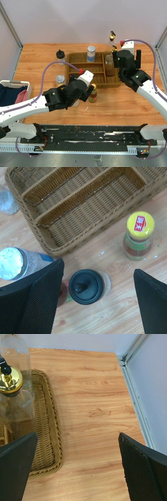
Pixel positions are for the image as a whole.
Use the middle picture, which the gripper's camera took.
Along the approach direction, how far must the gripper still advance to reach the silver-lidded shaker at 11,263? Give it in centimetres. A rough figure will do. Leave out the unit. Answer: 6
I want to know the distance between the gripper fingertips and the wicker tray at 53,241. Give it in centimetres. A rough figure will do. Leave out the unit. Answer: 26
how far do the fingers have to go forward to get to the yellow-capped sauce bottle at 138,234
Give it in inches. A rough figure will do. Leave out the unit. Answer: 2
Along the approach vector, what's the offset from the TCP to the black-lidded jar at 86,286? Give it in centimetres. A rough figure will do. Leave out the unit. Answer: 4
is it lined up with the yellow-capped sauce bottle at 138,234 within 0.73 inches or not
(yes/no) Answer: No
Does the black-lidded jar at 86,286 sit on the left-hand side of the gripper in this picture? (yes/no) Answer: Yes
